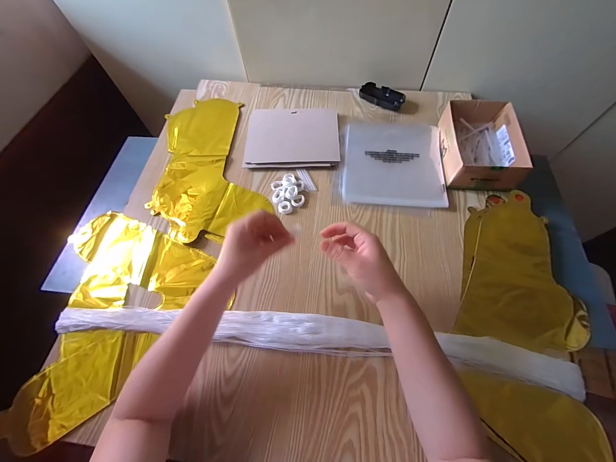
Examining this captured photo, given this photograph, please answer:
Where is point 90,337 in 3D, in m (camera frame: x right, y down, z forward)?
(-0.369, 0.180, 0.449)

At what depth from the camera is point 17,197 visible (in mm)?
723

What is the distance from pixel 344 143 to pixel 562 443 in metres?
0.605

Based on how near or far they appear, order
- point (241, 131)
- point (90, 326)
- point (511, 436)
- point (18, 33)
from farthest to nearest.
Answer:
point (18, 33)
point (241, 131)
point (90, 326)
point (511, 436)

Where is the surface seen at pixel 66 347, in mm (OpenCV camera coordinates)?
(-403, 194, 442)

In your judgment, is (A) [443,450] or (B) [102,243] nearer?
(A) [443,450]

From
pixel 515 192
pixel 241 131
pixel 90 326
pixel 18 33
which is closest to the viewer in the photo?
pixel 90 326

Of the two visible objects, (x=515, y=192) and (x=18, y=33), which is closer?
(x=515, y=192)

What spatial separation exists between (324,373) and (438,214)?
0.363 meters

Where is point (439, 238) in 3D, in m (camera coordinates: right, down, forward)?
(0.249, 0.013, 0.502)

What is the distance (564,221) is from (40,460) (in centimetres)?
146.2

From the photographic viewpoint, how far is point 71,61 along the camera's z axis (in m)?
0.876

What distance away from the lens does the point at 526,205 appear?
1.701ft

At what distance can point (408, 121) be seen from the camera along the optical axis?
2.123ft

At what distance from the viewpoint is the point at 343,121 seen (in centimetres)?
64.1

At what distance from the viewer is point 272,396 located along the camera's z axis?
0.397 meters

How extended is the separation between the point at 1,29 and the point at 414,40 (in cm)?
107.7

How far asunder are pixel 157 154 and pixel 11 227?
0.477 metres

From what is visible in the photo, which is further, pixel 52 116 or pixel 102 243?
pixel 52 116

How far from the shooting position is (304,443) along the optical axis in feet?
1.208

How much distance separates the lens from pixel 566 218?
51.8cm

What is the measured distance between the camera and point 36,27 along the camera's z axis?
30.48 inches

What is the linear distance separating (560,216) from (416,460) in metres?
0.515
